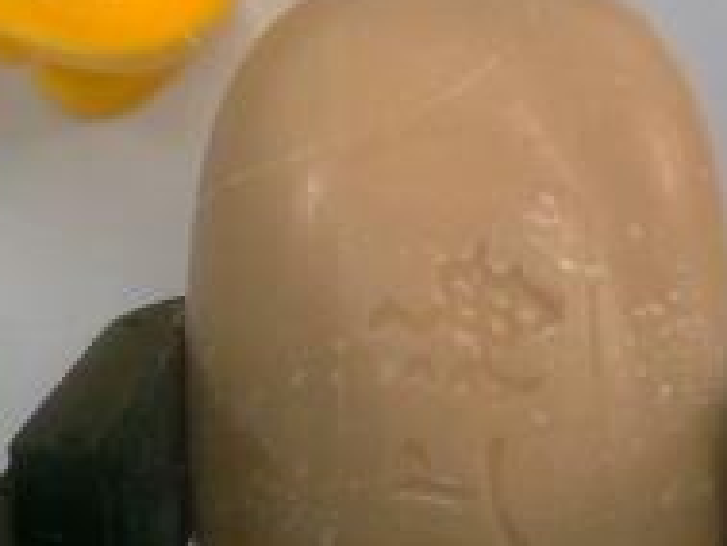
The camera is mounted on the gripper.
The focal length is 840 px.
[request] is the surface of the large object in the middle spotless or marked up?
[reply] it's marked up, with scratches and small whitish specks.
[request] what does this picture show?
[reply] a close-up of a smooth tan rounded object with worn engraved markings, with something dark beside it and something yellow in the top left corner.
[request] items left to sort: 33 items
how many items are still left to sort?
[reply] there are 33 items left to sort.
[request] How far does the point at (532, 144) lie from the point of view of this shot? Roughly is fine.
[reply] about 79 mm
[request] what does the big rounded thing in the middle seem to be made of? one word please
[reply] soap
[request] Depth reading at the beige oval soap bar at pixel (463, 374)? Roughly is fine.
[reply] about 75 mm
